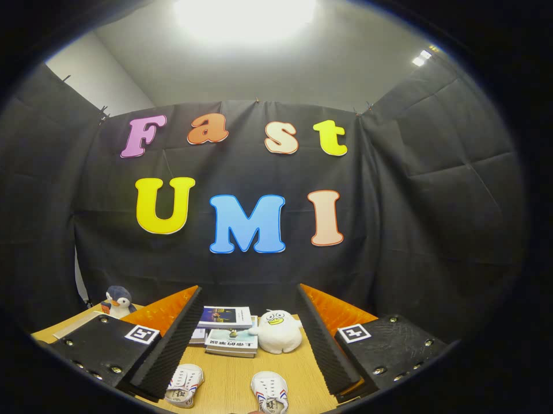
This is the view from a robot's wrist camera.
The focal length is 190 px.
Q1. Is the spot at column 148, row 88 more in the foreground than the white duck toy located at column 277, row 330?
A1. nope

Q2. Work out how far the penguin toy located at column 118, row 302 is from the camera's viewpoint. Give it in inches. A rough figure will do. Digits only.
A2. 16

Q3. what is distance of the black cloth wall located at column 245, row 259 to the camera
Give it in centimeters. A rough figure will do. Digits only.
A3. 86

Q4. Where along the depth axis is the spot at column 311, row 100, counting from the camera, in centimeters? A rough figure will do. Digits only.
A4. 231

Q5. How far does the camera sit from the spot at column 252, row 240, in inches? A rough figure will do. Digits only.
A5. 35

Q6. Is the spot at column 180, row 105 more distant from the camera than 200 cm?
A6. nope

